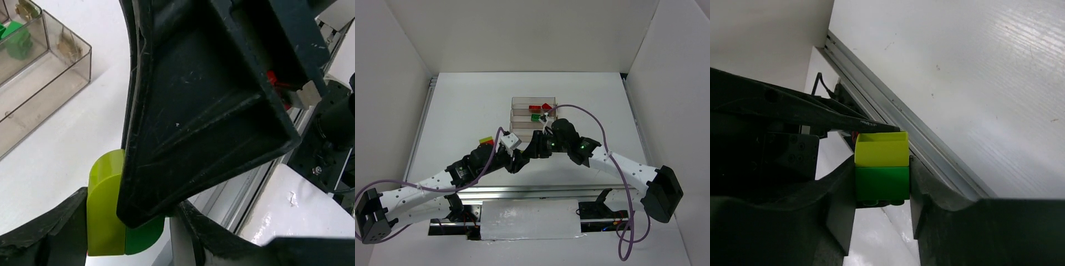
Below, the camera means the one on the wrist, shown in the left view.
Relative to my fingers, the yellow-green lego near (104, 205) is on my left.
